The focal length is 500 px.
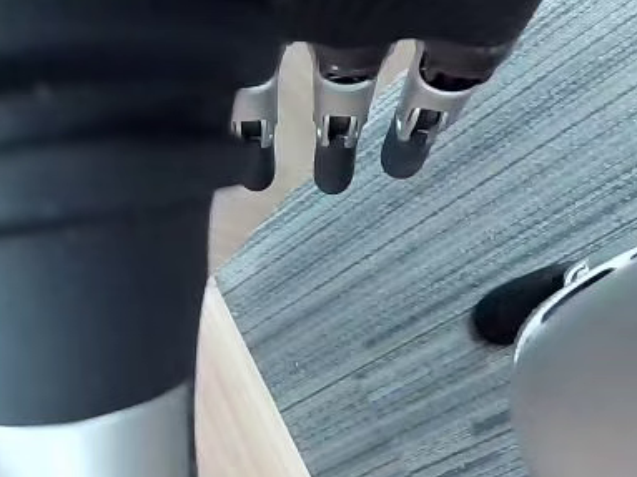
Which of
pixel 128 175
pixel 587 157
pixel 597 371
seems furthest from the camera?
pixel 587 157

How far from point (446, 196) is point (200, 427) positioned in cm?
41.3

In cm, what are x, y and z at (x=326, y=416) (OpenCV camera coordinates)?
(1.1, 22.8, 62.2)

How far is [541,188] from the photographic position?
1.899 ft

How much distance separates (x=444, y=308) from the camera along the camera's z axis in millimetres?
595

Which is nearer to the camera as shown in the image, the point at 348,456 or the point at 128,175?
the point at 128,175

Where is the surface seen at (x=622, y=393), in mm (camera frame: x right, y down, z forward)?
(79, 41, 136)

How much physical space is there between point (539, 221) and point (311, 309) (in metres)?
0.28

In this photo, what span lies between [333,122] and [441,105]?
3.7cm

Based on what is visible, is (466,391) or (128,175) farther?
(466,391)

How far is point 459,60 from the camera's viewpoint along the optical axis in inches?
4.28

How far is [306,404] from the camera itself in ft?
2.07

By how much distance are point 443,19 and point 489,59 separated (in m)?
0.05

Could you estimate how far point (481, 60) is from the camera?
113 millimetres

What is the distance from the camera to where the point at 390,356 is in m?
0.61

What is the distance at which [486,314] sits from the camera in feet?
1.91

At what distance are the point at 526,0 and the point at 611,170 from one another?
55.5cm

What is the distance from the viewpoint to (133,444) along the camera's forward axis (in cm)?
4.7

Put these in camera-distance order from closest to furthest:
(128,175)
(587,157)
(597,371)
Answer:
1. (128,175)
2. (597,371)
3. (587,157)

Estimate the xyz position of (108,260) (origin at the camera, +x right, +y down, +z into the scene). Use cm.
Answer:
(-1.9, 0.2, 4.3)

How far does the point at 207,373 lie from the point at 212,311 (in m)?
0.08

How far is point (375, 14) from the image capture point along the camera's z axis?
0.07 metres

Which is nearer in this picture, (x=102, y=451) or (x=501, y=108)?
(x=102, y=451)
